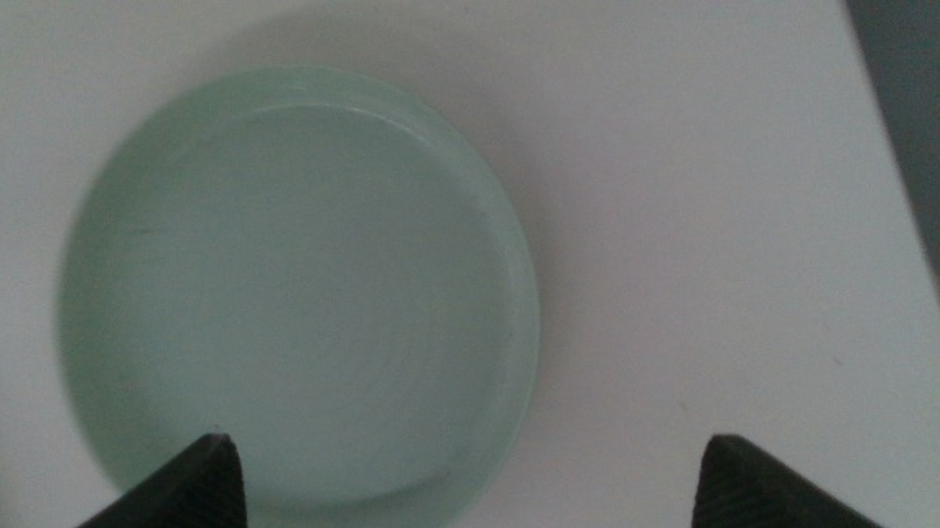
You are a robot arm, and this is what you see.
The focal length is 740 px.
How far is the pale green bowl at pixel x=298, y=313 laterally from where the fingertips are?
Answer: Left by 5.9 cm
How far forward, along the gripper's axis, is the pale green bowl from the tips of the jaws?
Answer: Around 17.6 cm
